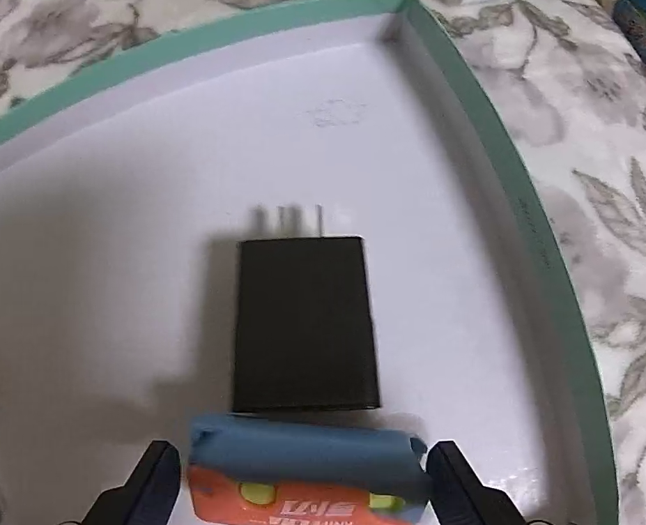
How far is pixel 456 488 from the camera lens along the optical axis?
0.086m

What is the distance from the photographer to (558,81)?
0.182 metres

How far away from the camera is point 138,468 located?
8.6 centimetres

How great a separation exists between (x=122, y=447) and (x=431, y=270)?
5.04 inches

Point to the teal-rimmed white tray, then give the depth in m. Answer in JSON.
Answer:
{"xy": [545, 247], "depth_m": 0.130}

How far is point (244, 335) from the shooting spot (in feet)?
0.373

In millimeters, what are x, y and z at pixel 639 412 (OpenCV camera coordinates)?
(139, 57, 139)

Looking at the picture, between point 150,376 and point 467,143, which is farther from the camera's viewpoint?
point 467,143

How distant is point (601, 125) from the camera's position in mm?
177

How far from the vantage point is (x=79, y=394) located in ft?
0.439

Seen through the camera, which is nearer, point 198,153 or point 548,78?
point 198,153

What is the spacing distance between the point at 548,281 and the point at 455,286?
1.34 inches

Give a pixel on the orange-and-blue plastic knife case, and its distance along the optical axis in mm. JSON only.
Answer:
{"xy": [305, 489], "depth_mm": 98}

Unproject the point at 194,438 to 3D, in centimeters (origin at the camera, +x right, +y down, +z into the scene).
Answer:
(-3.4, 4.6, 10.2)

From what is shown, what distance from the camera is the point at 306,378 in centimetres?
11.0

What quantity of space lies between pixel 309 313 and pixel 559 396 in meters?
0.097

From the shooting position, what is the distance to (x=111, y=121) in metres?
0.165

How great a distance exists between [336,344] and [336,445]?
27 mm
